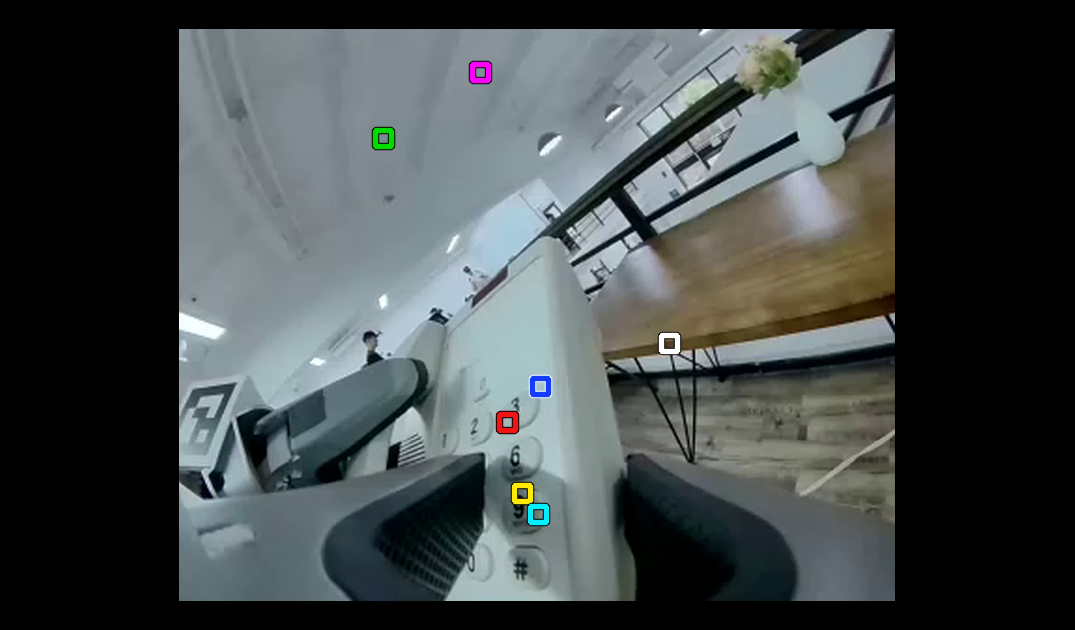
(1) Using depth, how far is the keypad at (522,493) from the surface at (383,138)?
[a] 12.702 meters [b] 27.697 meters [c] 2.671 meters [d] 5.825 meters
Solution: [d] 5.825 meters
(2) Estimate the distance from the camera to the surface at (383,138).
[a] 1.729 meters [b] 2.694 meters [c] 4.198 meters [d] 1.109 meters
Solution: [c] 4.198 meters
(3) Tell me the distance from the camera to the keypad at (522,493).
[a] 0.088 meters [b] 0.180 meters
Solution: [a] 0.088 meters
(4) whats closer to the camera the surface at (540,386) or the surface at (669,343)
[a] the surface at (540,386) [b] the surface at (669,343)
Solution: [a] the surface at (540,386)
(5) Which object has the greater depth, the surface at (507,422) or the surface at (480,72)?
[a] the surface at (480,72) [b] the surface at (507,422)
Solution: [a] the surface at (480,72)
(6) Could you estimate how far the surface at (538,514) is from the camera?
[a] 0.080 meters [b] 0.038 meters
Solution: [a] 0.080 meters
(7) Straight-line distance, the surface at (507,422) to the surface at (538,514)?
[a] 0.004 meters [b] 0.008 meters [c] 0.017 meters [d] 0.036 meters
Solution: [d] 0.036 meters
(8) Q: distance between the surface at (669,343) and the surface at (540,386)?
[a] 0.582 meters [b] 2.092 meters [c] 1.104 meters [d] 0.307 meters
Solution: [a] 0.582 meters
